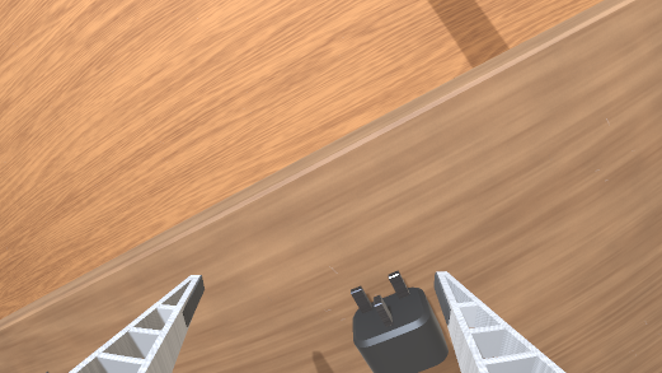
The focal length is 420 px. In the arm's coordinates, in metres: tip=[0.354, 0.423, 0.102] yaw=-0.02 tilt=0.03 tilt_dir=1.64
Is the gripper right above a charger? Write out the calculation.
Charger: pixel (398, 330)
Going straight down, the gripper lands at: (322, 217)
Gap right in the image ≈ 0.037 m
Gap up in the image ≈ -0.048 m
Image right, in the arm's axes = (cos(yaw), sin(yaw)) = (cos(-0.02), sin(-0.02)) = (1.000, -0.020)
Image up, in the arm's axes = (-sin(yaw), cos(yaw)) = (0.020, 1.000)
Move = gap right × image right + gap up × image up = 0.037 × (1.000, -0.020) + (-0.048) × (0.020, 1.000) = (0.036, -0.049) m
New position = tip + move = (0.354, 0.423) + (0.036, -0.049) = (0.390, 0.374) m
Distance to move = √(0.036² + (-0.049)²) = 0.061 m
Lined up (within 0.02 m)? 0.061 ≥ 0.02, so no
